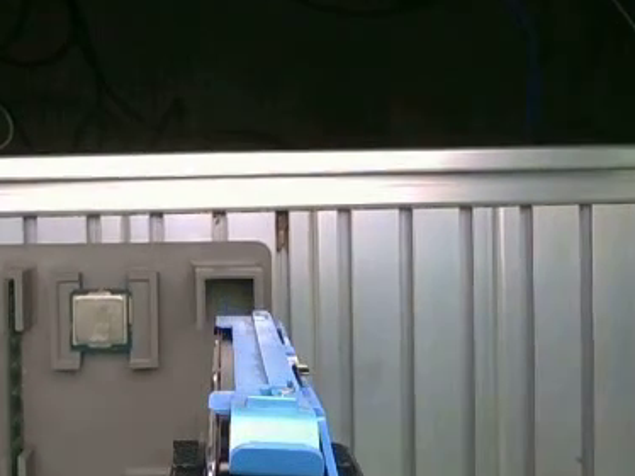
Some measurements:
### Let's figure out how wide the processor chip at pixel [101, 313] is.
about 34 mm

